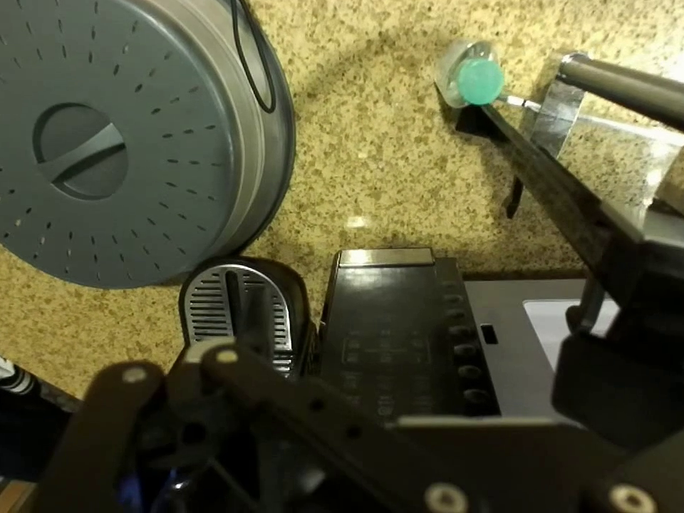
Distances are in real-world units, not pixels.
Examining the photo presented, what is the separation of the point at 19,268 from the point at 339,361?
1.184 ft

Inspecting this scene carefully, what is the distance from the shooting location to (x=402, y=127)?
1.324 ft

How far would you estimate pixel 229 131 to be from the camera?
0.332 m

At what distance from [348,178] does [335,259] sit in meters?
0.067

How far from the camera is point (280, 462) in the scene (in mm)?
97

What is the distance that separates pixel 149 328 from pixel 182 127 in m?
0.244

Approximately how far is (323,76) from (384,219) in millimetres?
124

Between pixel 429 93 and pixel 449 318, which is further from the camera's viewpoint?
pixel 429 93

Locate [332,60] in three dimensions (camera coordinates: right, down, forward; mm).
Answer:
(-7, -145, 386)

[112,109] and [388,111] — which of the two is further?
[388,111]

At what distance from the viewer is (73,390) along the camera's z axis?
0.543 metres

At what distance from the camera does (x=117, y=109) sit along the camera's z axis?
0.329 m

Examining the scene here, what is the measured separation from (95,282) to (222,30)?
0.204 m

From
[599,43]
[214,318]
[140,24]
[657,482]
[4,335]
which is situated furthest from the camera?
[4,335]

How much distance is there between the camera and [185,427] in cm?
11.1

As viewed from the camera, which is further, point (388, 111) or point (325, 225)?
point (325, 225)

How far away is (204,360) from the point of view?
112 mm

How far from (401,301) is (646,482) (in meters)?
0.274

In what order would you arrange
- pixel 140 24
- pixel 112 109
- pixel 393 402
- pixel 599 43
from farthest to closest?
pixel 599 43 → pixel 112 109 → pixel 140 24 → pixel 393 402

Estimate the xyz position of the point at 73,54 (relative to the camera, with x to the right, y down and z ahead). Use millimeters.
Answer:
(-165, -125, 315)

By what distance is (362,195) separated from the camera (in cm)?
42.9

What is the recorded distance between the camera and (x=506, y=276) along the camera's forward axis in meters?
0.448

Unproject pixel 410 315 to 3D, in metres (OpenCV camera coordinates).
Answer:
(0.043, 0.038, 0.332)
